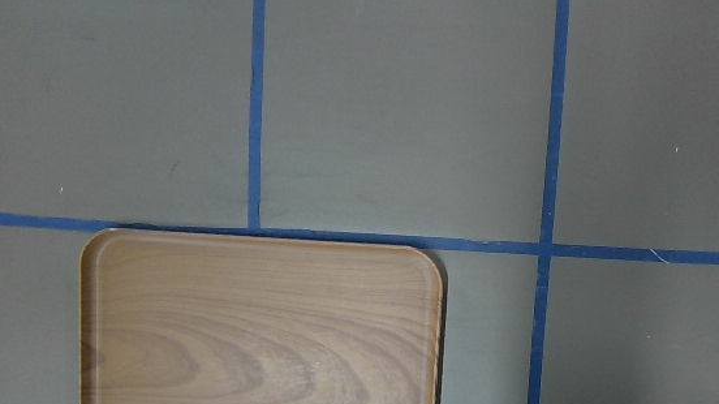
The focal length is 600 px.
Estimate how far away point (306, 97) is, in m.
0.494
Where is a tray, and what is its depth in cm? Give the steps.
Location: (253, 365)
Opposite edges: (81, 356), (436, 379)
Size in the image = √((436 − 81)² + (379 − 356)²) = 356 px
Actual size ≈ 31.1 cm
Distance = focal length × actual size ÷ size in the image = 600 × 31.1 ÷ 356 = 52.4 cm
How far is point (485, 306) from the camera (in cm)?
50.0
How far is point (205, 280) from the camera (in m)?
0.515
